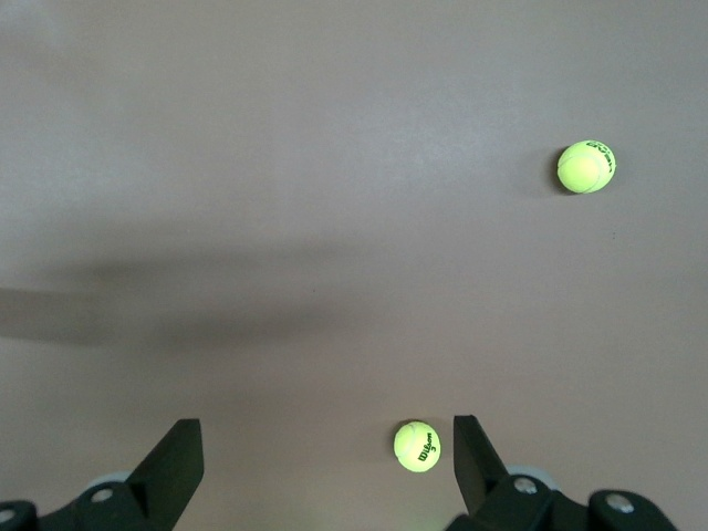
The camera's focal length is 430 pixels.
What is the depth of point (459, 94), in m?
0.572
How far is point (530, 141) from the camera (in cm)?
58.2
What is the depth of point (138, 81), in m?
0.575
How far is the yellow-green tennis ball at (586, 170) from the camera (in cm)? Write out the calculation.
True size ~ 6.5 cm
Endpoints: (580, 142), (592, 191)
Size in the image = sqrt((592 - 580)**2 + (191 - 142)**2) = 50 px
Distance from the camera = focal length * true size / size in the image = 430 * 6.5 / 50 = 55.9 cm
